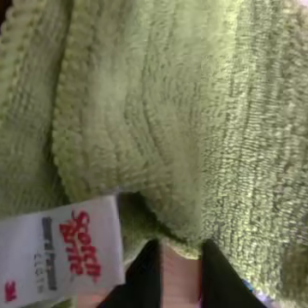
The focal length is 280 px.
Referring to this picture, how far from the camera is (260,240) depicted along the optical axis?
0.100 metres

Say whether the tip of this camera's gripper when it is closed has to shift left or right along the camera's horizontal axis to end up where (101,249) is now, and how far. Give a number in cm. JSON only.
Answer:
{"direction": "left", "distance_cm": 1.9}

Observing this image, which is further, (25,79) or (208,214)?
(208,214)

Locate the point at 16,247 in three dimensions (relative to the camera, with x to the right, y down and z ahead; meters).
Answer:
(-0.033, 0.022, 0.068)

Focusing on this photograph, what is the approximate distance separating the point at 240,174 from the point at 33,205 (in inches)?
2.79

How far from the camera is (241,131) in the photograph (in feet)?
0.340

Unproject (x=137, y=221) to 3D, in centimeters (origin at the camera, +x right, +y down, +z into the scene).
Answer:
(-0.5, 2.2, 9.2)

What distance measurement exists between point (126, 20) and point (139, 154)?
0.042 metres

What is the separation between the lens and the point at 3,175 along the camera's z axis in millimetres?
70

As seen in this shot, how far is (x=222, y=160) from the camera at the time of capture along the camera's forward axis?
4.18 inches

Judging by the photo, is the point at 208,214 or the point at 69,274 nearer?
the point at 69,274

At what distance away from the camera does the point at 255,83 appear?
101 mm

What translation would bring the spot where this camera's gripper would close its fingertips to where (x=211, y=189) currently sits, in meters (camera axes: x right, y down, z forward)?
(0.016, -0.020, 0.011)

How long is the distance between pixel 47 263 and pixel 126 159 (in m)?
0.034

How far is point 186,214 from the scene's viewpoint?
0.099 meters

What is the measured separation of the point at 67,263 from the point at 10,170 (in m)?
0.027

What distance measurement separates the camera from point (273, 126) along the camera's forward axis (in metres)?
0.098

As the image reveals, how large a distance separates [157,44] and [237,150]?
4.8 centimetres

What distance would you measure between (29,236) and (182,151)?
5.6 cm

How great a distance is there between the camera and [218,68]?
104 mm

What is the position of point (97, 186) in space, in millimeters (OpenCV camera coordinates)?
(-16, 9, 80)

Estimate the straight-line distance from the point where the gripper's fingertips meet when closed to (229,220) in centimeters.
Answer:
2.6

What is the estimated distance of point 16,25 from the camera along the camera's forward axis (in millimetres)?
68

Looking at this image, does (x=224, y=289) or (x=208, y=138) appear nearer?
(x=224, y=289)
